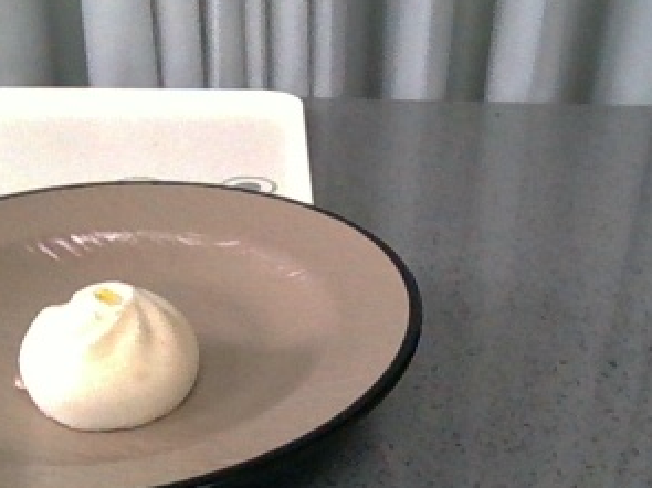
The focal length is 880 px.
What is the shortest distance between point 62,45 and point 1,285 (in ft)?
1.477

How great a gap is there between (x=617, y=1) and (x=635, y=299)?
401mm

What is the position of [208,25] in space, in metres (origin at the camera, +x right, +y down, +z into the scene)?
(-0.094, -0.173, 0.723)

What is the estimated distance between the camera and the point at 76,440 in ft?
0.893

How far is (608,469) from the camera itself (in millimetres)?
305

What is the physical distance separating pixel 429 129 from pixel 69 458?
46.8 cm

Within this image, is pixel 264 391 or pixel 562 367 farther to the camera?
pixel 562 367

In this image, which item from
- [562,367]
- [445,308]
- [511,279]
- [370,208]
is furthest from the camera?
[370,208]

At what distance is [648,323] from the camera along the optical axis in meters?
0.404

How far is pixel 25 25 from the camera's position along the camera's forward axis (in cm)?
73.1

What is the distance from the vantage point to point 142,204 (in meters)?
0.399

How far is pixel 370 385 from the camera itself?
0.859 feet

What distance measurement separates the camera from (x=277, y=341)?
0.329m

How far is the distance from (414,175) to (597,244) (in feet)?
0.451

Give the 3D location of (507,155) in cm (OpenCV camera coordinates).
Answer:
(12.5, -6.0, 62.1)

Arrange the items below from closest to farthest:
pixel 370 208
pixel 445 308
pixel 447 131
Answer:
pixel 445 308, pixel 370 208, pixel 447 131

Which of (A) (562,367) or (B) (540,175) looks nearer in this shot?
(A) (562,367)

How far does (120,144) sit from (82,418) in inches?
14.56

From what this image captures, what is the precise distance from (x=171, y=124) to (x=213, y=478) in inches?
18.26

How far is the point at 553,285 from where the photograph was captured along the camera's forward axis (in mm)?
437

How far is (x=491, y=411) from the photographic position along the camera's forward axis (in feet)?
1.103

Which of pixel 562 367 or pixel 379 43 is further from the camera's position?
pixel 379 43

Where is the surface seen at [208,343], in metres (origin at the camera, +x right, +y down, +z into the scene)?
(-0.045, 0.038, 0.335)
